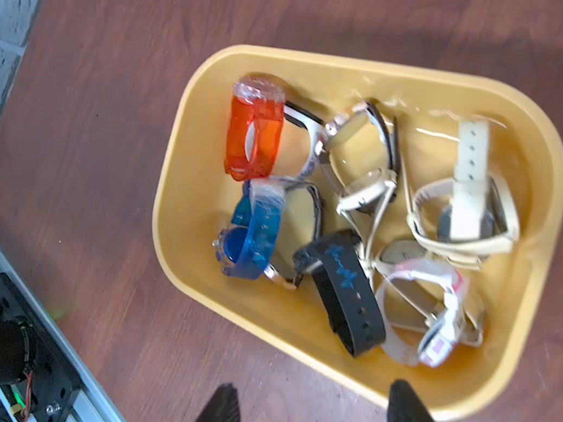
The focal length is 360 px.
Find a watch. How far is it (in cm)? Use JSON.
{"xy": [328, 261], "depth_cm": 20.9}
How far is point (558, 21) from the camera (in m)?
0.22
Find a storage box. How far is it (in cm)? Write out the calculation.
Location: (426, 98)
Opposite edges: (162, 170), (547, 271)
Size in the image = sqrt((547 - 162)**2 + (271 - 170)**2) = 398 px
Real size ~ 24.6 cm
Distance = focal length * real size / size in the image = 360 * 24.6 / 398 = 22.3 cm
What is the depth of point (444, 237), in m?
0.22
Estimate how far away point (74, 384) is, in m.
0.38
